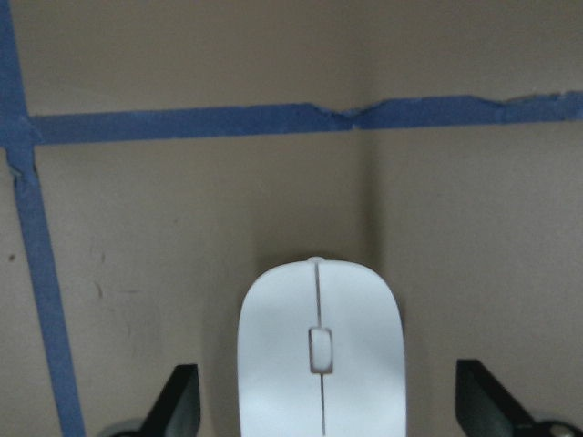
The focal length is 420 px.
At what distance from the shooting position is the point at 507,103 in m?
0.143

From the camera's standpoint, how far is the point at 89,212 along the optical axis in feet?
0.502

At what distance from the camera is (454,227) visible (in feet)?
0.500

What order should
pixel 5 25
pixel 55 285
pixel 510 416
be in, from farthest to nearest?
pixel 55 285
pixel 5 25
pixel 510 416

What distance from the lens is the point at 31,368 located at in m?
0.168

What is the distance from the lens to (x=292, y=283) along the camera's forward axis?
0.472 ft

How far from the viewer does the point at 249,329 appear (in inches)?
5.69

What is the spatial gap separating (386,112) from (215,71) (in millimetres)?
59

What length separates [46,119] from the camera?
14.6 cm

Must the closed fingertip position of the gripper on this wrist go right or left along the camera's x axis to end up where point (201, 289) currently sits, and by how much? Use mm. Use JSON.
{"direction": "left", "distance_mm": 46}

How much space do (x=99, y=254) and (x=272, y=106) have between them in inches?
3.28

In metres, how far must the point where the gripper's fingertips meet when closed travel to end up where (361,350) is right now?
0.025

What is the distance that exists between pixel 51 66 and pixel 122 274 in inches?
3.00

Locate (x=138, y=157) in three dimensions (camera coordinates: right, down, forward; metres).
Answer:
(-0.054, -0.021, 0.148)

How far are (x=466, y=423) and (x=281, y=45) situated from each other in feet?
0.450

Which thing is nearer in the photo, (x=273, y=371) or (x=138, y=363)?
(x=273, y=371)

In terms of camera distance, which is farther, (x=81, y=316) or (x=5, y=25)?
(x=81, y=316)

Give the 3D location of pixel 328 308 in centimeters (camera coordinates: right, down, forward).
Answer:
(1.2, 3.0, 14.2)

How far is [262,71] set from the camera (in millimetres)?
141

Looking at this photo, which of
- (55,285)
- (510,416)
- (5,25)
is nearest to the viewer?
(510,416)

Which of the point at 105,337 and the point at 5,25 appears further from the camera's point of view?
the point at 105,337

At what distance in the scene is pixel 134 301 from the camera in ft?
0.527

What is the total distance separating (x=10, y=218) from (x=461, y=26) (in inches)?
6.71

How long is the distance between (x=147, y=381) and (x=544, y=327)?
6.13 inches

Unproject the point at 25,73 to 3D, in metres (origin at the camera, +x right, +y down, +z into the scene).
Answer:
(-0.090, -0.049, 0.142)

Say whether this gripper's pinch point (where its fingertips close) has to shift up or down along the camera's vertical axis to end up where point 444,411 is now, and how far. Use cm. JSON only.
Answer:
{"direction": "down", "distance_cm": 2.0}

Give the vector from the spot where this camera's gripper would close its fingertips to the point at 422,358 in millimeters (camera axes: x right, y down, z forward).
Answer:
(38, -3, 4)
